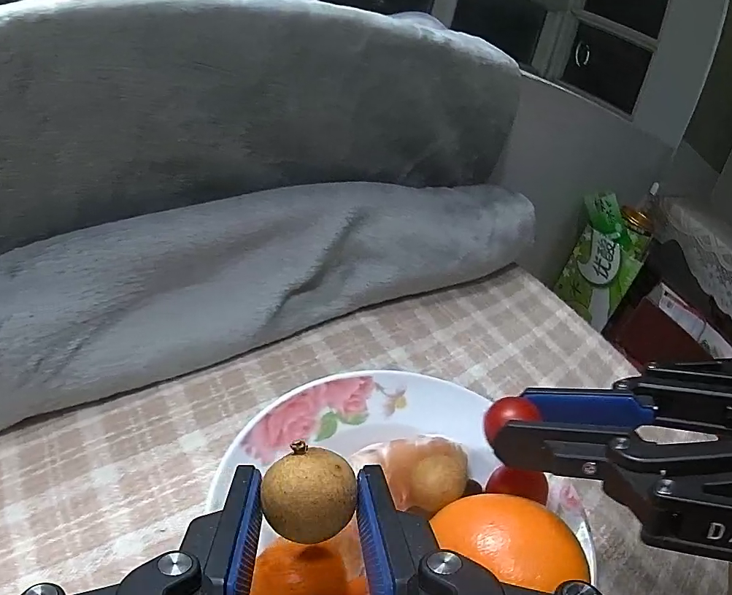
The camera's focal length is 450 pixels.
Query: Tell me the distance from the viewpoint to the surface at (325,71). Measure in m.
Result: I'd say 0.249 m.
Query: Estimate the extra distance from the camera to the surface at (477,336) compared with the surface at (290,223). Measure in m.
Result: The gap is 0.066 m.
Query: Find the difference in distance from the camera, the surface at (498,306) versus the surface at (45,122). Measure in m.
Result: Approximately 0.216 m.
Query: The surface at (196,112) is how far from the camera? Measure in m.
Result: The depth is 0.213 m.
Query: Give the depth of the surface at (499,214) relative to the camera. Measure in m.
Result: Maybe 0.391 m.
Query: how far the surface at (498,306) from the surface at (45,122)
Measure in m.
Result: Straight line: 0.349 m.
